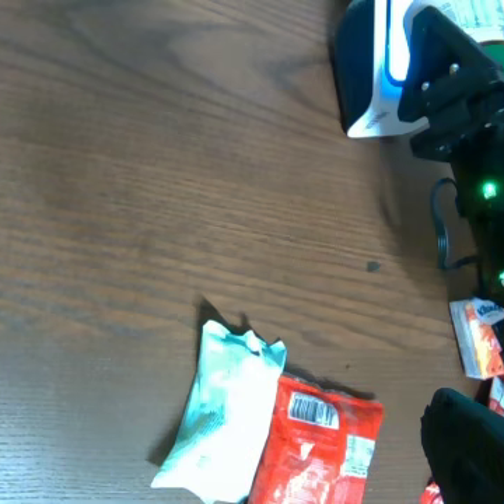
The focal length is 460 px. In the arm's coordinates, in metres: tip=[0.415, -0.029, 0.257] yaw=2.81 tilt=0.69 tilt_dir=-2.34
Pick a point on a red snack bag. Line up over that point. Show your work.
Red snack bag: pixel (326, 422)
Going straight down, the gripper lands at: (85, 349)
Offset right in the picture ≈ 0.188 m
Offset up in the picture ≈ -0.058 m
Picture right, in the arm's axes = (cos(yaw), sin(yaw)) = (cos(2.81), sin(2.81)) = (-0.946, 0.326)
Picture up, in the arm's axes = (-sin(yaw), cos(yaw)) = (-0.326, -0.946)
Move = offset right × picture right + offset up × picture up = 0.188 × (-0.946, 0.326) + (-0.058) × (-0.326, -0.946) = (-0.159, 0.116) m
Goal = tip + move = (0.415, -0.029) + (-0.159, 0.116) = (0.256, 0.087) m
Distance to move = √((-0.159)² + 0.116²) = 0.197 m
Already lined up (within 0.02 m)? 0.197 ≥ 0.02, so no
